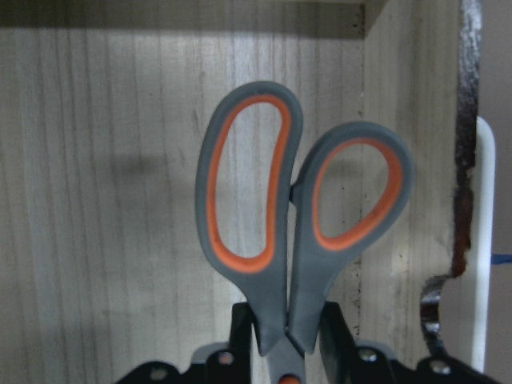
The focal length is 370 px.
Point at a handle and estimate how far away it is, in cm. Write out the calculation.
Position in the image: (260, 275)
Opposite edges: (196, 211), (286, 219)
Size in pixels = √((286 - 196)² + (219 - 211)²) = 90 px
Real size ≈ 3.6 cm
Distance from the camera = focal length · real size / size in pixels = 370 · 3.6 / 90 = 14.8 cm
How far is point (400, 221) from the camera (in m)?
0.18
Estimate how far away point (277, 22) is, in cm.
19.7
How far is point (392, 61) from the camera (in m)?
0.18
